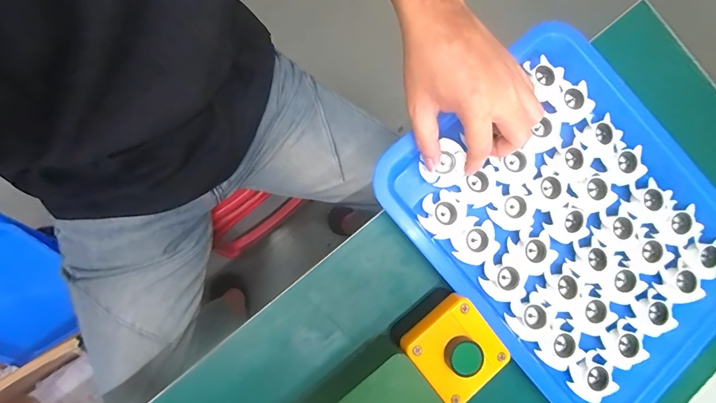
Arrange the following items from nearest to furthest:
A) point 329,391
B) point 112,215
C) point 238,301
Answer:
point 329,391, point 112,215, point 238,301

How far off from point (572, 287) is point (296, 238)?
0.906 metres

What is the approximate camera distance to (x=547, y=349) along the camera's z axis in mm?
348

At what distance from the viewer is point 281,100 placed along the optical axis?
503mm

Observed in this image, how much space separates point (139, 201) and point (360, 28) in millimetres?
435

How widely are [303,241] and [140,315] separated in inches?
27.11

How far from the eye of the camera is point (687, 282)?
1.208 feet

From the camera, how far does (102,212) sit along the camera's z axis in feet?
1.399

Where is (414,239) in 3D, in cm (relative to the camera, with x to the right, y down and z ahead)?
(5.1, 3.4, 33.0)

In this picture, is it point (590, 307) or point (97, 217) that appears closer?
point (590, 307)

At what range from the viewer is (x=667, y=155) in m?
0.363

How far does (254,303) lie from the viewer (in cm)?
103.0

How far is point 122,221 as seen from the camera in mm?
439

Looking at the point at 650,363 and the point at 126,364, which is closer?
the point at 650,363

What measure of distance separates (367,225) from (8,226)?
2.308 feet

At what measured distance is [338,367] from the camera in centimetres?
33.6

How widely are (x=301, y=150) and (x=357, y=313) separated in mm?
265

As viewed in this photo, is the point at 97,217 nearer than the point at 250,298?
Yes

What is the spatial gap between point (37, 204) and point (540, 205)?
2.827 feet

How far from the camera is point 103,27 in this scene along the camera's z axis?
0.253 metres

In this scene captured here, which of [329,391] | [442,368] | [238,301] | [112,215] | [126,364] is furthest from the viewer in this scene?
[238,301]

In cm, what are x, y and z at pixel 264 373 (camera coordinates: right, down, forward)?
(-8.6, 15.8, 33.8)

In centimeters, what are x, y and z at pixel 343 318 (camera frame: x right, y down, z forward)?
(-1.4, 10.9, 34.4)
